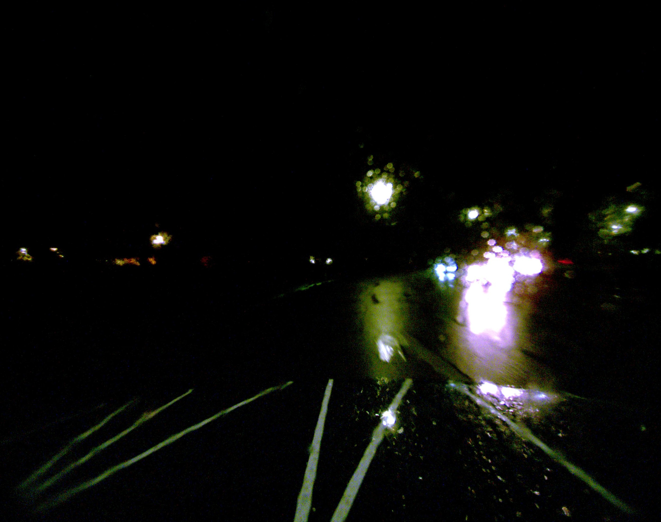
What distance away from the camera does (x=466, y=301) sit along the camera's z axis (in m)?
9.07

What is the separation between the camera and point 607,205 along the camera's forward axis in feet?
55.7

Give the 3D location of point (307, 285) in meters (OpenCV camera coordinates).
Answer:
(-1.61, 1.47, 15.35)

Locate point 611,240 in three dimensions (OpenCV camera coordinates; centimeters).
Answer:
(2030, -169, 1686)

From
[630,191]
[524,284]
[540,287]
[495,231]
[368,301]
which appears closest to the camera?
[368,301]

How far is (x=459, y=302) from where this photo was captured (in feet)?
29.4

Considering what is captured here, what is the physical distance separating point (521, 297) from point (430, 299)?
3.77 metres

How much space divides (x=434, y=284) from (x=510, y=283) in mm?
4954

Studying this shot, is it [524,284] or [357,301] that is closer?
[357,301]

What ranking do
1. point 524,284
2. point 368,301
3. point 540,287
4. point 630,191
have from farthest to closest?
point 630,191 > point 524,284 > point 540,287 > point 368,301

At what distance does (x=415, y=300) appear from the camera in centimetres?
974

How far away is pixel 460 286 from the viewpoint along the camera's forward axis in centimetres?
1446

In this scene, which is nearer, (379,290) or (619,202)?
(379,290)

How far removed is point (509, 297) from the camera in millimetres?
9868

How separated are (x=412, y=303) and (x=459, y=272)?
2387 centimetres

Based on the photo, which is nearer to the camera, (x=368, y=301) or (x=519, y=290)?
(x=368, y=301)

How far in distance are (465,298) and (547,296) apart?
11.3 feet

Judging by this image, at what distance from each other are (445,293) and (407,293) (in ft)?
5.95

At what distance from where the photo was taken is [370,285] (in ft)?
54.7

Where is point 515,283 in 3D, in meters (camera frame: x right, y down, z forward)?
(12.02, 1.33, 15.21)

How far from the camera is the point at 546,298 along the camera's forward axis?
942 centimetres

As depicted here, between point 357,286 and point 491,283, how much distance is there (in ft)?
30.0

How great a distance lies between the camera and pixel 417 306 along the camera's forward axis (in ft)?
27.9
